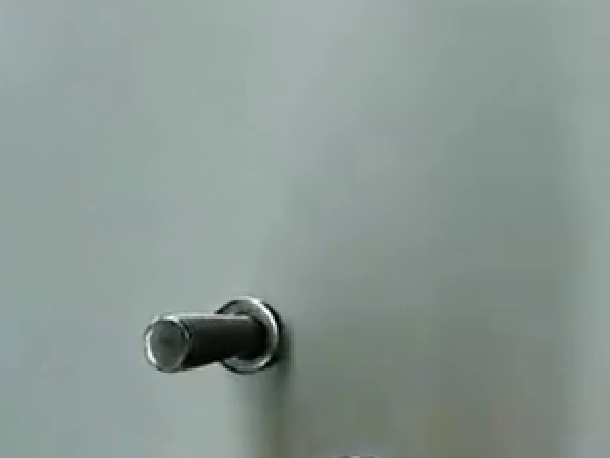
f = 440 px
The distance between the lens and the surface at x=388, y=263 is 5.0in.
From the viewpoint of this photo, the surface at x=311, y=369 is 4.8in away.
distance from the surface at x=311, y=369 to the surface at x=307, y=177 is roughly 2.3in
